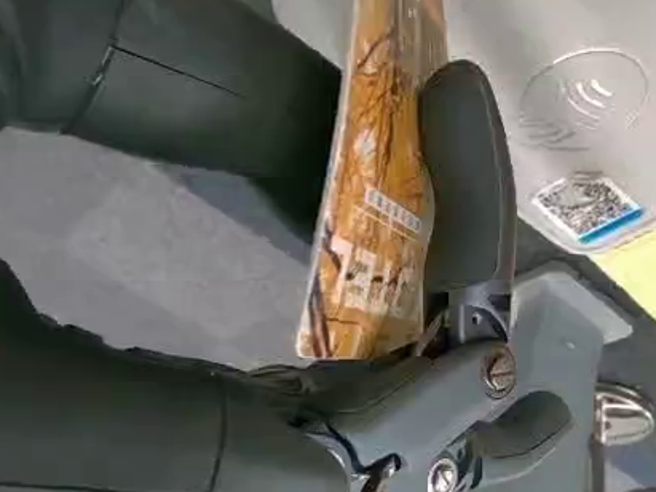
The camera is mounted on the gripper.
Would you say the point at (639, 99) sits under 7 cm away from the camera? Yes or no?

No.

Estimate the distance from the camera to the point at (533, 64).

Approximately 16.3 cm.

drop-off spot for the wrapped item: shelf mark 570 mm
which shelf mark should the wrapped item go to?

it should go to the 570 mm shelf mark.

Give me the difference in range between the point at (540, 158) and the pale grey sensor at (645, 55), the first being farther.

Approximately 3.2 cm.

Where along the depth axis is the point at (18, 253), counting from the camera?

Approximately 209.2 cm.

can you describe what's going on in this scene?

a dark grey gripper is up against a long orange-brown item in shiny clear wrapping with printed labels. on the right there's a pale surface with a contactless-style wave symbol, a square code with a blue edge and a bit of yellow. the floor or surface behind it all is plain grey.

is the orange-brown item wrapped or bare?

wrapped in clear, shiny packaging

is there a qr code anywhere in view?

yes, there's a qr code on the right side of the photo.

